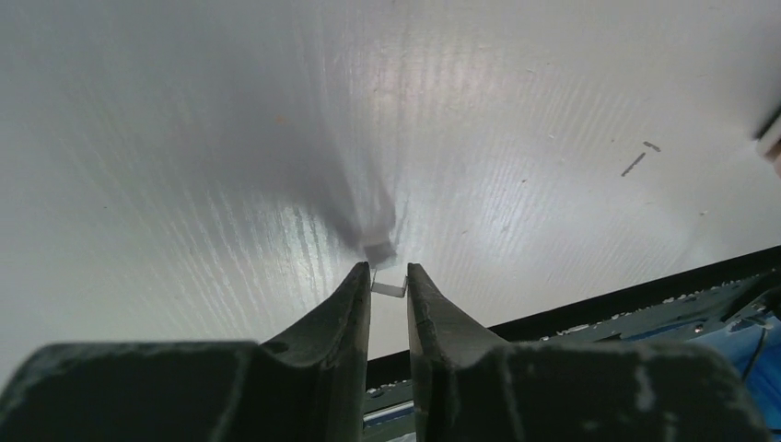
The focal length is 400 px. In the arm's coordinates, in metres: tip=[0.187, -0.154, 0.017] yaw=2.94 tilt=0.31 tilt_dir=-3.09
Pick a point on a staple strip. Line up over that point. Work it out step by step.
Staple strip: pixel (388, 289)
Spot straight below the gripper: (380, 249)
Offset right in the picture ≈ 0.003 m
Offset up in the picture ≈ -0.029 m
Picture right, in the arm's axes = (cos(yaw), sin(yaw)) = (cos(2.94), sin(2.94)) = (-0.980, 0.200)
Picture up, in the arm's axes = (-sin(yaw), cos(yaw)) = (-0.200, -0.980)
Move = offset right · picture right + offset up · picture up = 0.003 · (-0.980, 0.200) + (-0.029) · (-0.200, -0.980) = (0.003, 0.029) m
New position = tip + move = (0.187, -0.154) + (0.003, 0.029) = (0.190, -0.125) m
Distance to move = √(0.003² + 0.029²) = 0.029 m
Lined up before moving (within 0.02 m)? 0.029 ≥ 0.02, so no
